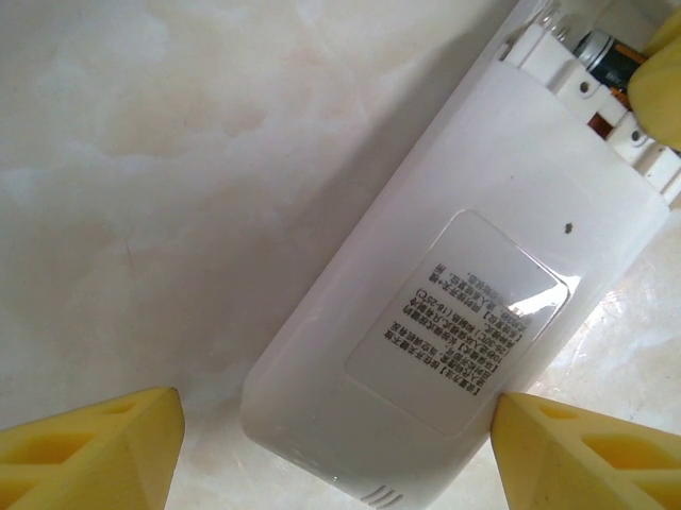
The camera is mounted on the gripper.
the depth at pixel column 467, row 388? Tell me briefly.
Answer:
Its depth is about 8.9 centimeters.
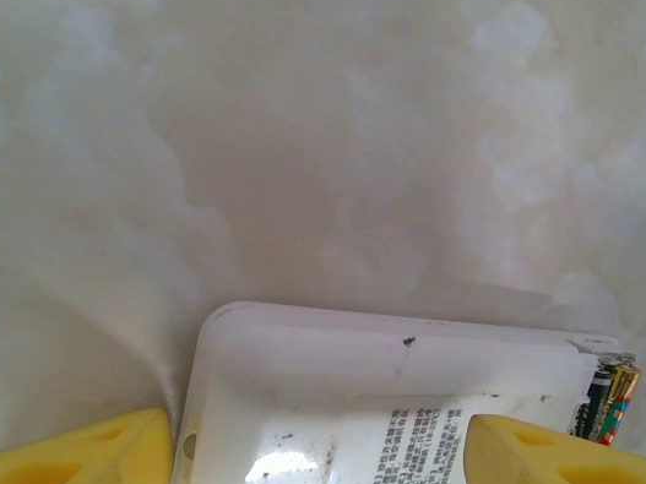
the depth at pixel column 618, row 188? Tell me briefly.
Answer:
Its depth is about 13.8 centimeters.
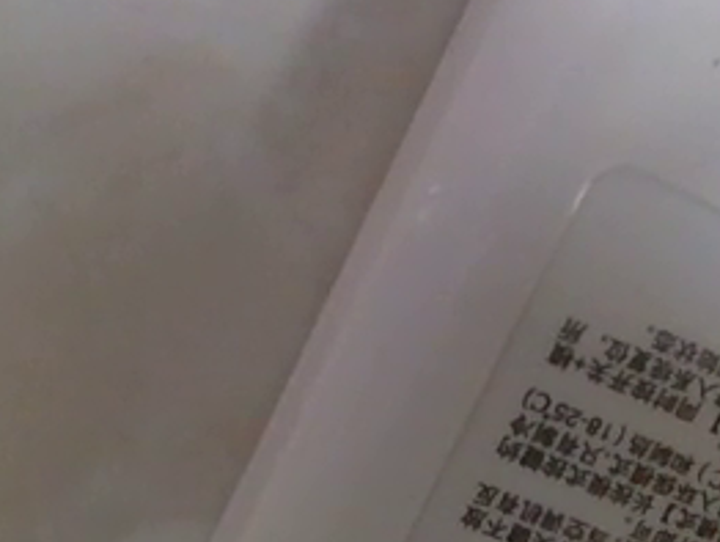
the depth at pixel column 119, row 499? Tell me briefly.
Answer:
Its depth is about 10.2 centimeters.
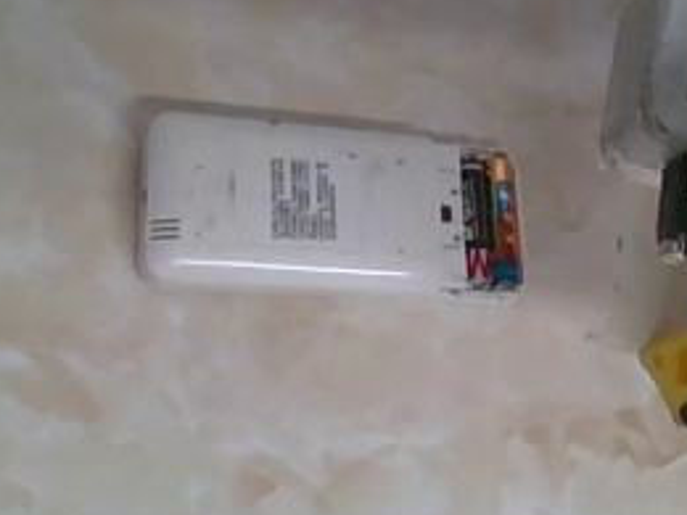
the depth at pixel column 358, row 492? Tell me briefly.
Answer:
Its depth is about 32.3 centimeters.
